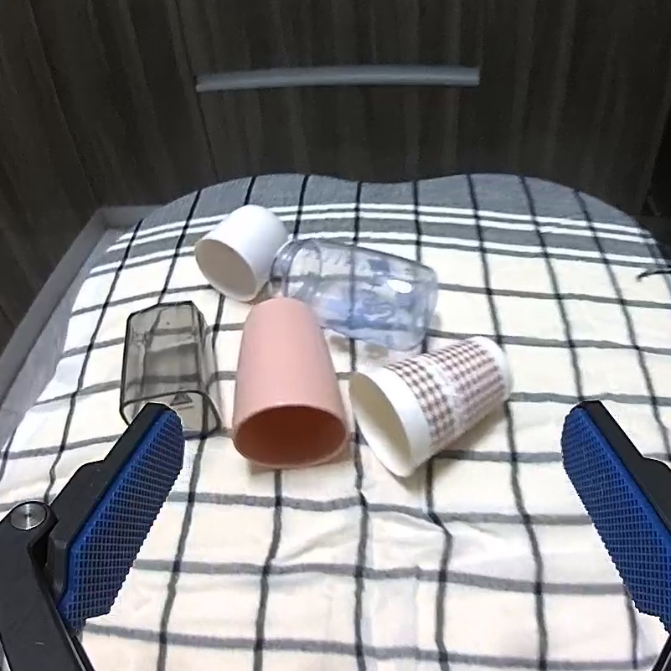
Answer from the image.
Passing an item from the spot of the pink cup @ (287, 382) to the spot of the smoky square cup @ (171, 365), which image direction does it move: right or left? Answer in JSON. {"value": "left"}
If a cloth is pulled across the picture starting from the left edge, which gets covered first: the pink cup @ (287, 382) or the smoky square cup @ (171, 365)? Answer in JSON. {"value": "the smoky square cup"}
